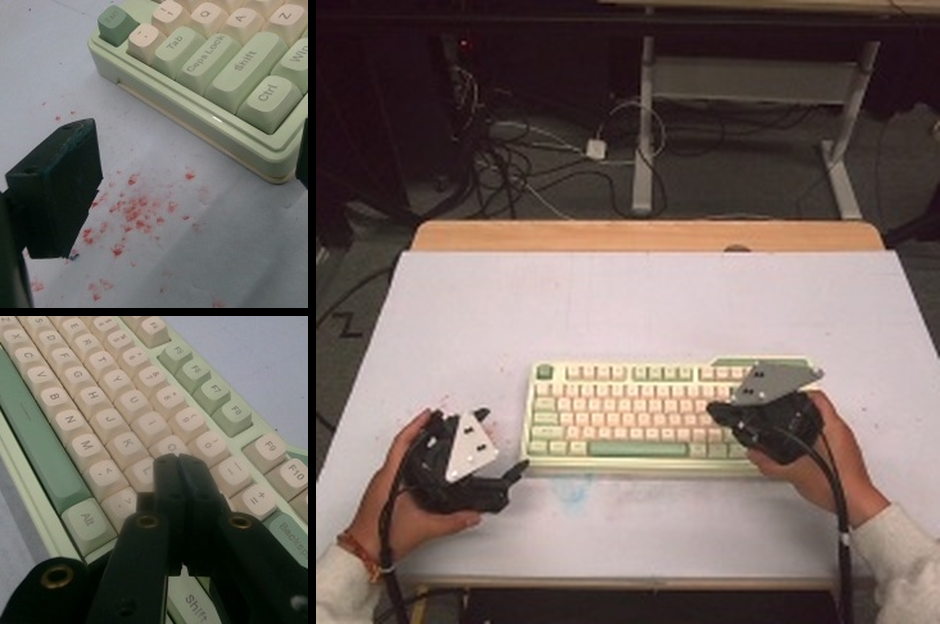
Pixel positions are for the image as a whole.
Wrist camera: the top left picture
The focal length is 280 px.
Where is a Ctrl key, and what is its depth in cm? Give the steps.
Position in the image: (268, 97)
Endpoints: (253, 124), (288, 80)
Size in pixels = sqrt((288 - 253)^2 + (124 - 80)^2) = 56 px
Real size: about 2.2 cm
Depth = focal length * real size / size in pixels = 280 * 2.2 / 56 = 11.0 cm
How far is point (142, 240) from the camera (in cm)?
13.2
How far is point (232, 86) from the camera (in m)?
0.119
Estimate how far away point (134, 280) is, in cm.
12.5
